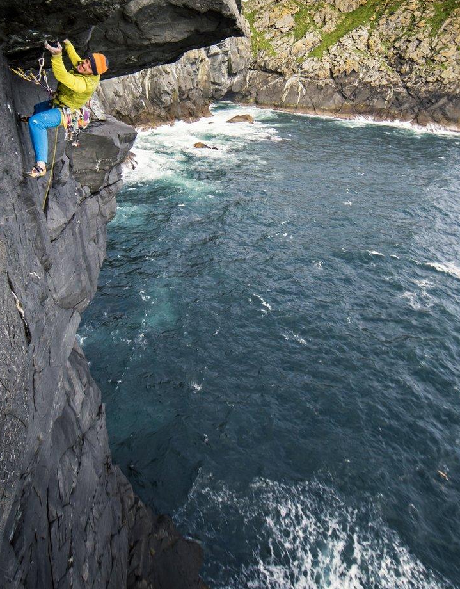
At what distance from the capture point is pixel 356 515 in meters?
14.9

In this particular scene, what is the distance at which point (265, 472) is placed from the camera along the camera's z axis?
52.5 feet

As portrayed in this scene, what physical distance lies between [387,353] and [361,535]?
32.8ft

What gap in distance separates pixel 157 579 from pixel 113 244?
2302 cm

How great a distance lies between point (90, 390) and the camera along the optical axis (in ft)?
47.8

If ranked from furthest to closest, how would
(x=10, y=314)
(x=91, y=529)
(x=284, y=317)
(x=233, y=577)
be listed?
1. (x=284, y=317)
2. (x=233, y=577)
3. (x=91, y=529)
4. (x=10, y=314)

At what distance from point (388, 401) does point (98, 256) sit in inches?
630

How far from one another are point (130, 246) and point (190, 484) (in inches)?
761

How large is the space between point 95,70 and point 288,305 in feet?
60.7

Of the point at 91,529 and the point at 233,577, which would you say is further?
the point at 233,577

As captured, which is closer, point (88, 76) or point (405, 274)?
point (88, 76)

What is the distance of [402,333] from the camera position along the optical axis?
910 inches

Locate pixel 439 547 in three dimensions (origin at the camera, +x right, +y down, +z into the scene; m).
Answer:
(7.52, 8.95, 14.34)

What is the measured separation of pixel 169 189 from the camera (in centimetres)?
4058

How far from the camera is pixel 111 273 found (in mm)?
26632

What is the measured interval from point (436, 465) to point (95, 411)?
564 inches

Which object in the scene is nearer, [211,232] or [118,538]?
[118,538]

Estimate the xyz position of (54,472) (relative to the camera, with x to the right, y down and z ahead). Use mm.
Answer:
(-4597, 4591, 10433)

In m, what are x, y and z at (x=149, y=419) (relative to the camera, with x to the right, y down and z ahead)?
(-3.65, 5.54, 17.73)

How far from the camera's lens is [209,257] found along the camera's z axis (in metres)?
29.1

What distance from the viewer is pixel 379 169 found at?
175 ft

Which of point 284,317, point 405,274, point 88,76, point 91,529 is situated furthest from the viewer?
point 405,274

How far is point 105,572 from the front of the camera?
11257 millimetres
